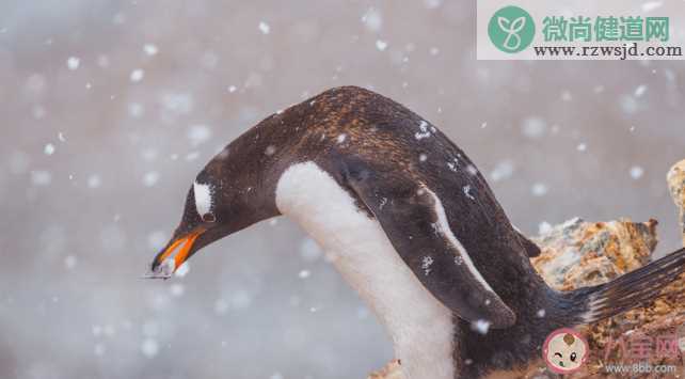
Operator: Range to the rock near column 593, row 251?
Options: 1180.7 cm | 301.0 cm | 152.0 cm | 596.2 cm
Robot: 152.0 cm
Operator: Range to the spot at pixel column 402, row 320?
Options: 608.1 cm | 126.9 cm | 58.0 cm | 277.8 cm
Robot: 126.9 cm
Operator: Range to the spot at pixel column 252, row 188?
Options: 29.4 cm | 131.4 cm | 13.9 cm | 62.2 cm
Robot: 131.4 cm
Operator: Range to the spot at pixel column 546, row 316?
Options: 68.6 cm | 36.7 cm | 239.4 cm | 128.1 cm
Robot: 128.1 cm
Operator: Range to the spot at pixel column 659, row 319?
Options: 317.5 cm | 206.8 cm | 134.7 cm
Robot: 134.7 cm
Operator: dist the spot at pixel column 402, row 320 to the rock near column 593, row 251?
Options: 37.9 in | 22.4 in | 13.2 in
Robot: 13.2 in
